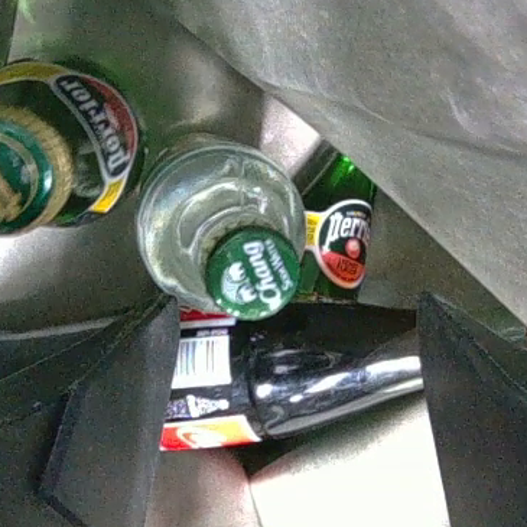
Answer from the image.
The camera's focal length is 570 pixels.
Relative to the end effector, the green bottle @ [337, 201] falls on the right.
